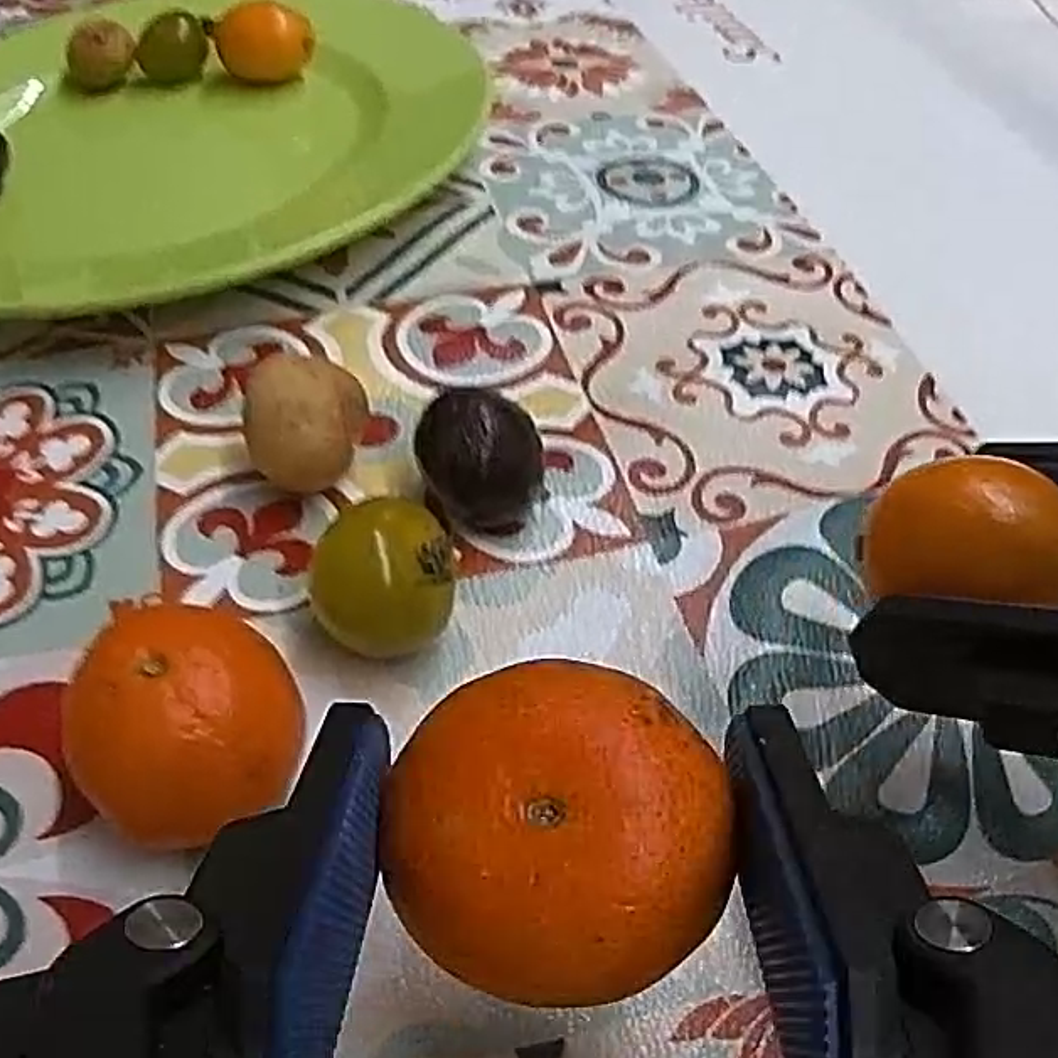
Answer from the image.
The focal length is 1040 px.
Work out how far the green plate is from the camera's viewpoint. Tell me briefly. Depth: 29.1 cm.
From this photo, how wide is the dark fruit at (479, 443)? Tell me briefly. Maybe 2.5 cm.
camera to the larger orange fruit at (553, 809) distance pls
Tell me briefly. Around 10.3 cm.
